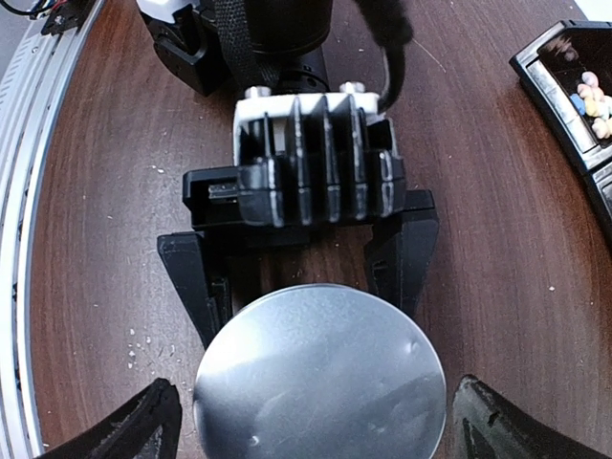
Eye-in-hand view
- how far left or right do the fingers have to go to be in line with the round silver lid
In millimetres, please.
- Right by 1 mm
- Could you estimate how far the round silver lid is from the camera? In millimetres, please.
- 91 mm
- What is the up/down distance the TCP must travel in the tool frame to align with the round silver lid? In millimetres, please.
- Up by 10 mm
